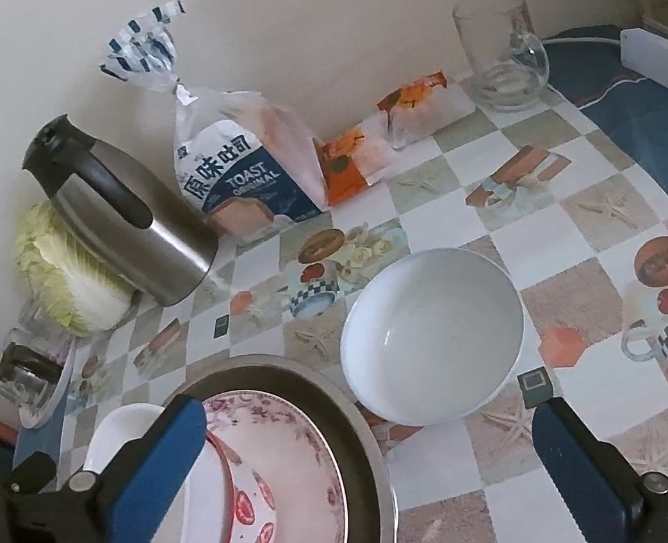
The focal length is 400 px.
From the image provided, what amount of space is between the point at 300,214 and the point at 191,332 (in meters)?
0.182

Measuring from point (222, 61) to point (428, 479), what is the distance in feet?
1.590

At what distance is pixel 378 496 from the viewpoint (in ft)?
0.579

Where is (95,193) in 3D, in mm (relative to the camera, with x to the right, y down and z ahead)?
(-270, -88, 378)

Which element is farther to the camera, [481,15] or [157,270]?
[157,270]

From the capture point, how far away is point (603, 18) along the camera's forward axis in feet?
1.241

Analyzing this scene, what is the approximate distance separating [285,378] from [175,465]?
0.168m

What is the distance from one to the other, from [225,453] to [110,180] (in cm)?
28.4

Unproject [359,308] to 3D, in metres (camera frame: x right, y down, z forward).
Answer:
(0.017, 0.025, 0.259)

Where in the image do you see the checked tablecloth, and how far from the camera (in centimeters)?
[631,375], 18.5 centimeters

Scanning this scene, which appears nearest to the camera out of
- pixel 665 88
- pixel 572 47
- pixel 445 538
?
pixel 445 538

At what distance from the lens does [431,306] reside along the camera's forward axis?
0.258 meters

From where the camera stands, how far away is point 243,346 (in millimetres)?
373

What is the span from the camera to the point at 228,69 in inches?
17.05

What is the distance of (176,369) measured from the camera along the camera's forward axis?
1.340 ft

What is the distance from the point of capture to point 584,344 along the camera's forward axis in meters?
0.214

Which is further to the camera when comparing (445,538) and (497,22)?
(497,22)

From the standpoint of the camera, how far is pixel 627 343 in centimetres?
19.6

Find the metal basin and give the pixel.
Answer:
(371, 464)
